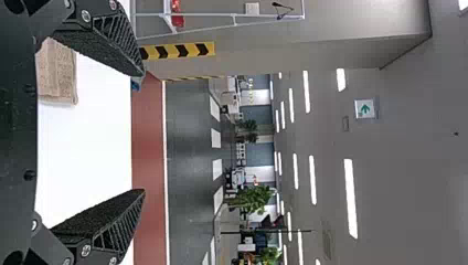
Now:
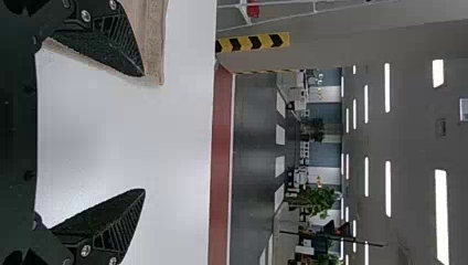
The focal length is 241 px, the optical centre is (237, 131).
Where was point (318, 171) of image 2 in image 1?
[254, 171]
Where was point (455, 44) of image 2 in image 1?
[346, 57]
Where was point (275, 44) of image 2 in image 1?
[201, 53]
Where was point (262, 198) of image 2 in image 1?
[200, 202]
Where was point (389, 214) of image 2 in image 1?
[314, 203]
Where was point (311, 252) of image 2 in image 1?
[253, 248]
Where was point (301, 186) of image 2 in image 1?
[239, 186]
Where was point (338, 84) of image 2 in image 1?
[267, 87]
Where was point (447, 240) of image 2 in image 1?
[355, 216]
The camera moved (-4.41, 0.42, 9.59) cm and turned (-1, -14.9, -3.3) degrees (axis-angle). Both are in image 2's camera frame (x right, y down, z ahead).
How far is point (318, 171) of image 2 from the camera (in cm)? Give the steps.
Match in image 1: (254, 171)
Lens distortion: small
Corrected for the turn = (254, 171) rotated by (1, 14.9, 3.3) degrees = (317, 172)
Shift in x = 317 - 318 = -1 px, too small to triangulate
Estimated depth: about 1099.7 cm
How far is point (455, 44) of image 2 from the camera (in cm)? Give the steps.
Match in image 1: (346, 57)
Lens distortion: small
Corrected for the turn = (346, 57) rotated by (1, 14.9, 3.3) degrees = (440, 48)
Shift in x = 440 - 455 = -15 px
Pixels from centre = 440 - 237 = 203 px
Depth = (focal length * move right - pixels from centre * move ahead) / shift = (241 * (-4.41) - 203 * 9.59) / (-15) = (-1062.81 - 1946.77) / (-15) = -3009.58 / (-15) = 200.6 cm
